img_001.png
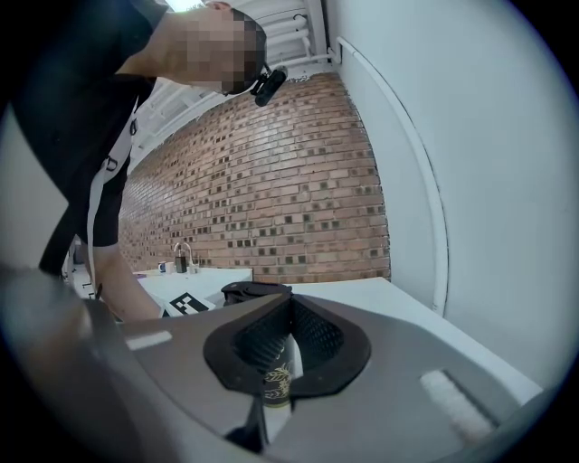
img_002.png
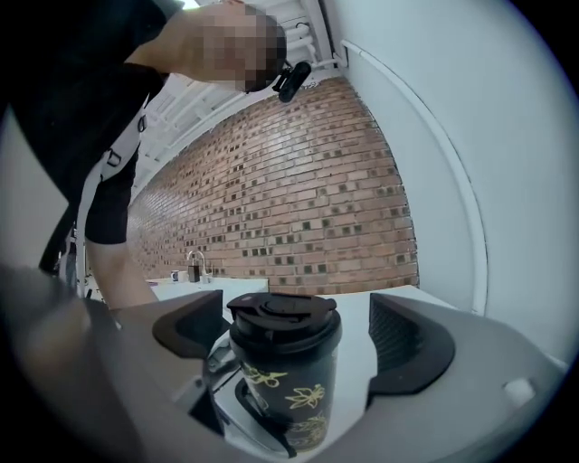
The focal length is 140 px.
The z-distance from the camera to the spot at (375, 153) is 68 centimeters.
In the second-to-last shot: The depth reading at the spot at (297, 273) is 78 centimeters.
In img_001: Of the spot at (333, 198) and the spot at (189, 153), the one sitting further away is the spot at (189, 153).
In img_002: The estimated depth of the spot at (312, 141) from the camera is 82 centimeters.
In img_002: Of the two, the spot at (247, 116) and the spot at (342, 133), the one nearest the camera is the spot at (342, 133).
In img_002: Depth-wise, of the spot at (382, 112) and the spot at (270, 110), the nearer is the spot at (382, 112).
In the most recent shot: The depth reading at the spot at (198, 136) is 138 centimeters.
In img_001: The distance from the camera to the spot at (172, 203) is 109 centimeters.
